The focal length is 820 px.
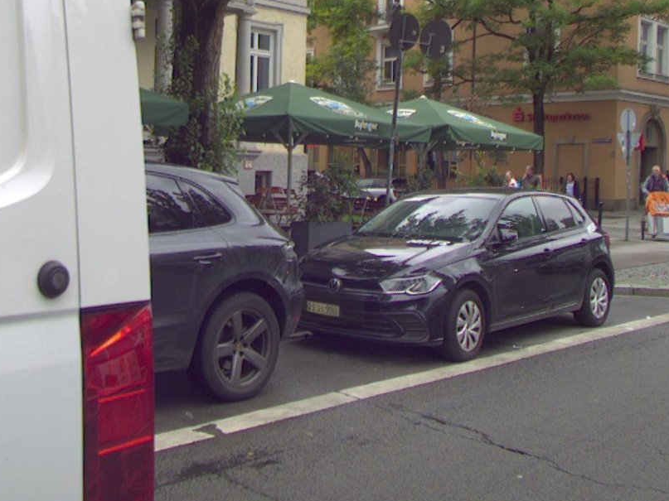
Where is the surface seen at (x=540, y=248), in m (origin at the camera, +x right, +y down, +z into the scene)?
(1.89, -0.03, 8.06)

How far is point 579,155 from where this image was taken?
36.7 meters

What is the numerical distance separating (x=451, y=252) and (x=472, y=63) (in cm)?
2947

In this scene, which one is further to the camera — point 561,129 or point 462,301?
point 561,129

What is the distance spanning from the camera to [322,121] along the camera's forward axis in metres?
12.6

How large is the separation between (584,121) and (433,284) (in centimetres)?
3146

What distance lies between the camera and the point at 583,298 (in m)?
8.80

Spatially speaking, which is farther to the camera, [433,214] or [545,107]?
[545,107]

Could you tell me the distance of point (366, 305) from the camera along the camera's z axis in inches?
276

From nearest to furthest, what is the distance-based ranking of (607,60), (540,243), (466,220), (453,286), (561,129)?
1. (453,286)
2. (540,243)
3. (466,220)
4. (607,60)
5. (561,129)

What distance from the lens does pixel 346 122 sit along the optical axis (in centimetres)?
1301

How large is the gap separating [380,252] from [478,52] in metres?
29.9

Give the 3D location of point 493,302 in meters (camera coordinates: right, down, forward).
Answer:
(1.36, 0.42, 7.54)

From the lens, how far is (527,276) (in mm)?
7743

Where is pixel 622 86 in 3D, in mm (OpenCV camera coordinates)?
(11577, -6508, 35071)

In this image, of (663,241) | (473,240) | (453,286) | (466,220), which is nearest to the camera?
(453,286)

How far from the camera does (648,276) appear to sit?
503 inches

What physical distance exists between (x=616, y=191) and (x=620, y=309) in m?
27.0

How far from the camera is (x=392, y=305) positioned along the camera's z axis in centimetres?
686

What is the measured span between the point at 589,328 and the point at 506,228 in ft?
5.80

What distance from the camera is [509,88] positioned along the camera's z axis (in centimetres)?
3873

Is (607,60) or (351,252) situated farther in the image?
(607,60)

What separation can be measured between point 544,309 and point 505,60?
32.3 meters
